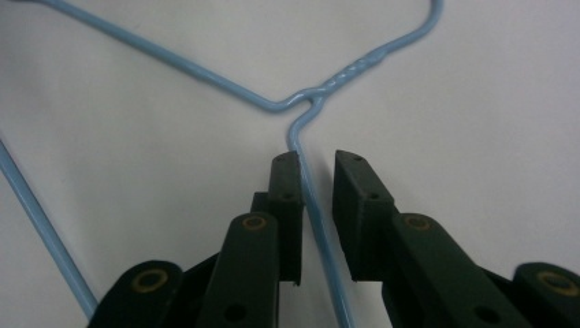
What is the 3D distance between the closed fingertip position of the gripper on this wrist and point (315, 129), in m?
0.024

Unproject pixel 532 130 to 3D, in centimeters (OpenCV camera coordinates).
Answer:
(9.9, -1.4, 11.9)

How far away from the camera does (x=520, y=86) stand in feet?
0.403

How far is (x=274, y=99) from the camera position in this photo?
123mm

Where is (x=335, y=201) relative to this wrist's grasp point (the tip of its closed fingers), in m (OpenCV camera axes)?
(0.005, 0.003, -0.021)

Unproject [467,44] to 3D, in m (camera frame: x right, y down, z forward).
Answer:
(0.077, -0.052, 0.127)

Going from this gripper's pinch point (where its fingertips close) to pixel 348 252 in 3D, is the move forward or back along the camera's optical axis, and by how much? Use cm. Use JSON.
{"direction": "back", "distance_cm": 3.3}

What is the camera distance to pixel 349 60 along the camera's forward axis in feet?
0.414

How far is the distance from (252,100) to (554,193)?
4.89 inches

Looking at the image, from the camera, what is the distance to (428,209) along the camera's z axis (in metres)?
0.113

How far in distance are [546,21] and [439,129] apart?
7.1 centimetres

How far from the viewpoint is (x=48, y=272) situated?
111 millimetres

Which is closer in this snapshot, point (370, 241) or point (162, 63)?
point (370, 241)

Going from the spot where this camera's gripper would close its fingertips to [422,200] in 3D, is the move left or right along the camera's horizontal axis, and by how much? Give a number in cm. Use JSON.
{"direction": "right", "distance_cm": 4.2}

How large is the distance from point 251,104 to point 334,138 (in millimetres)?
37

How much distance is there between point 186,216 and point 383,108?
90 millimetres

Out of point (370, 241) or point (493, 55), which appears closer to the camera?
point (370, 241)

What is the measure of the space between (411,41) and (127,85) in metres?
0.122

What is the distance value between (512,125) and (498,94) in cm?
1.4

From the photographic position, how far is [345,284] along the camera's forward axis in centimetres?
10.8

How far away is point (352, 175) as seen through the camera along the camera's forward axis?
0.263 feet

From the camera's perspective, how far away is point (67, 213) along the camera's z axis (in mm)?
115

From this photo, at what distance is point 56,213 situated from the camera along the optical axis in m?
0.115

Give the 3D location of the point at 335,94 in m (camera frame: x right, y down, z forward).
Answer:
(0.020, -0.029, 0.123)
